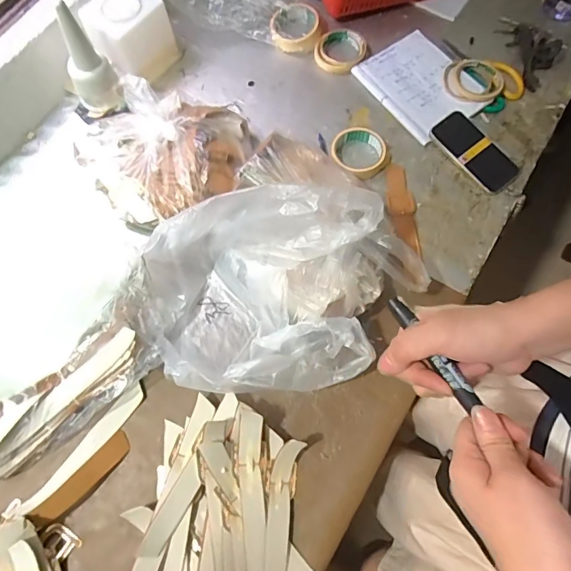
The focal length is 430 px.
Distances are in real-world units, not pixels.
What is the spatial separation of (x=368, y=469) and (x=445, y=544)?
0.15 m

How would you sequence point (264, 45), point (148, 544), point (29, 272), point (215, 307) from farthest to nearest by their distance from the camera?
point (264, 45) → point (29, 272) → point (215, 307) → point (148, 544)

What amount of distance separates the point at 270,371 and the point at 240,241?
20.0 centimetres

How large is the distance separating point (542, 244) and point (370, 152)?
44.77 inches

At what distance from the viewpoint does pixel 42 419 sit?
582 millimetres

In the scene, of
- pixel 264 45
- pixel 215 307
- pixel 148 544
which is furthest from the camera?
pixel 264 45

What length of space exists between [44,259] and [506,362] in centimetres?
72.1

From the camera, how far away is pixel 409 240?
2.315 ft

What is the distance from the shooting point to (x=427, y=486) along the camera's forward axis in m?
0.52

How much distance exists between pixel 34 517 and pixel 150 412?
0.596 ft

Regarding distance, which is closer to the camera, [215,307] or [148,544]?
[148,544]

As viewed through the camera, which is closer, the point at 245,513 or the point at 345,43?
the point at 245,513

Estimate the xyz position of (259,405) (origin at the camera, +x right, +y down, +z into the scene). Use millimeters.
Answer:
(-38, 173, 619)

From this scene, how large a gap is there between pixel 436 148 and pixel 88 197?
0.61m

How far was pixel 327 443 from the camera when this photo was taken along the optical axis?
0.61 m

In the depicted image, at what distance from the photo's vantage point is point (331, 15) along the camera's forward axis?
0.86m

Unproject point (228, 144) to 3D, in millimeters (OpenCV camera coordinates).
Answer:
(-95, -233, 711)

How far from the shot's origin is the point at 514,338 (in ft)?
1.00

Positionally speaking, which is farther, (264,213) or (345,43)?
(345,43)

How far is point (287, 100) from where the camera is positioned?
786 millimetres

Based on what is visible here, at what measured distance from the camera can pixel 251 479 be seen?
57.2 centimetres

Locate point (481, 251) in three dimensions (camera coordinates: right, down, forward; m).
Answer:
(0.318, -0.054, 0.695)

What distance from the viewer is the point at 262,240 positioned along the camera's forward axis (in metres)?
0.63
